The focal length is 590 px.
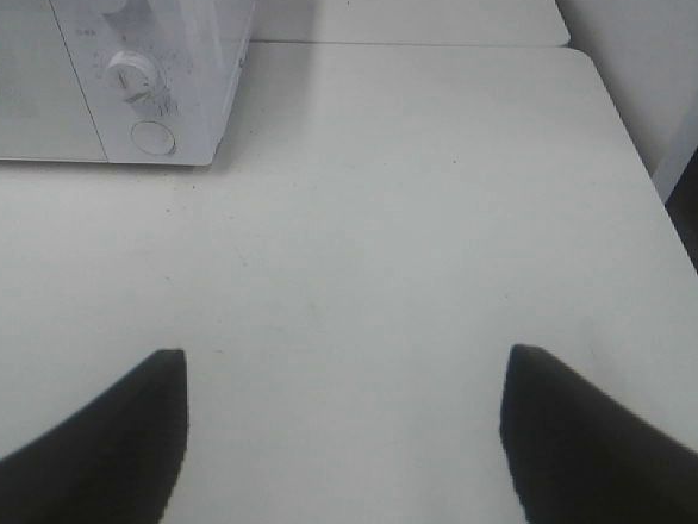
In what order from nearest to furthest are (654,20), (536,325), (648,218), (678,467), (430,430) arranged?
1. (678,467)
2. (430,430)
3. (536,325)
4. (648,218)
5. (654,20)

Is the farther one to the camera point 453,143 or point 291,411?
point 453,143

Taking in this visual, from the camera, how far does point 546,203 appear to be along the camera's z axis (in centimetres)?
52.9

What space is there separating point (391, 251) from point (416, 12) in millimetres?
421

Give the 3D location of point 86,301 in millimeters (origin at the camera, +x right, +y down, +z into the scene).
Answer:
(-197, 30, 449)

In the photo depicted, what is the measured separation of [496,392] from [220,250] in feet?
0.784

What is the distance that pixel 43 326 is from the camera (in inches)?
17.09

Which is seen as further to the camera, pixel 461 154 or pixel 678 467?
pixel 461 154

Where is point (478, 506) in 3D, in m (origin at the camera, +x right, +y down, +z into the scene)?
(0.075, 0.142, 0.356)

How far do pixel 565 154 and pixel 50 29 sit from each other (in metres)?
0.457

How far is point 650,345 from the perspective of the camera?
43.2 cm

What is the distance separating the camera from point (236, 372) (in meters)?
0.411

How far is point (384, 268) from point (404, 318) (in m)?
0.050

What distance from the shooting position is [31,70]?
1.519 feet

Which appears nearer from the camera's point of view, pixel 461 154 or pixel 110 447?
pixel 110 447

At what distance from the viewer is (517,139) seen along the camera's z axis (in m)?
0.589

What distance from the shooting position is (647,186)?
546mm

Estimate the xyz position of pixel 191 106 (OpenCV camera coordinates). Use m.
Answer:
(-0.130, -0.128, 0.484)

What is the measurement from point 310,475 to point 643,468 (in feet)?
1.025

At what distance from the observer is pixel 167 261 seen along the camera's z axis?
0.477m

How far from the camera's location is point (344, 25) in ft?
2.423

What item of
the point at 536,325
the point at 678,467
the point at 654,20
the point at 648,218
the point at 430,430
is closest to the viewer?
the point at 678,467
